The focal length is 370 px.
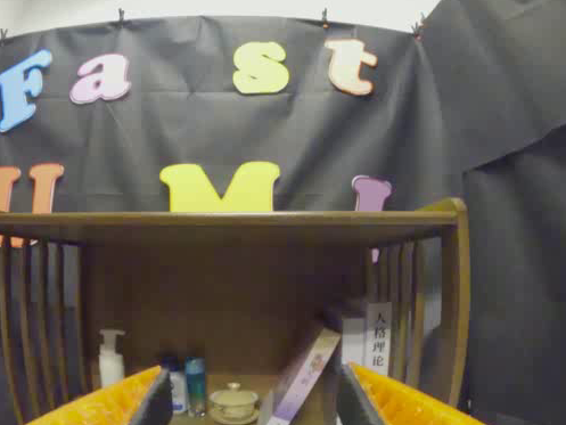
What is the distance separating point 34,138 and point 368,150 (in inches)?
42.63

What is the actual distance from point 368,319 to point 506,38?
0.996 metres

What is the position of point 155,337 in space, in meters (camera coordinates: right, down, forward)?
(-0.233, 0.265, 0.611)

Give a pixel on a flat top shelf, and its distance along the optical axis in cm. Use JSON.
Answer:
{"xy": [205, 218], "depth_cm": 30.9}

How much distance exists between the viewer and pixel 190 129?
3.520ft

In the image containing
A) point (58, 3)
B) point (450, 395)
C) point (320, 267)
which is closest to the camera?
point (450, 395)

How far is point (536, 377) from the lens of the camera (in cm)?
62.4

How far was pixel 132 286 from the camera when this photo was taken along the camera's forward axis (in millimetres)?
621

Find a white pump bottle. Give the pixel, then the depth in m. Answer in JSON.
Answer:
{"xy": [111, 359], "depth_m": 0.529}

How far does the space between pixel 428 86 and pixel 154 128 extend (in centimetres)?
97.3

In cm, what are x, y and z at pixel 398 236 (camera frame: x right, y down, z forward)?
(13.0, 3.0, 39.9)

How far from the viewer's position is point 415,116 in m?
1.178

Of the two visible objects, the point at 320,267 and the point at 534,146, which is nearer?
the point at 320,267

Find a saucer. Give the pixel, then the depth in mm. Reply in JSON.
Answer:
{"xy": [235, 403], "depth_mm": 524}

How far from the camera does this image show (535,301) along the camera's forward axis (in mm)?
703

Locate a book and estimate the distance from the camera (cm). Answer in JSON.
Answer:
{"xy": [298, 385], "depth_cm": 46.0}

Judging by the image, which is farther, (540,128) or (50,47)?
(50,47)

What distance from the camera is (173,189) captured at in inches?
40.48

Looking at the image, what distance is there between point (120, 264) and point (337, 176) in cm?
70.1

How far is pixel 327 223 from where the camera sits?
12.42 inches

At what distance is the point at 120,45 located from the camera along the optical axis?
3.636ft
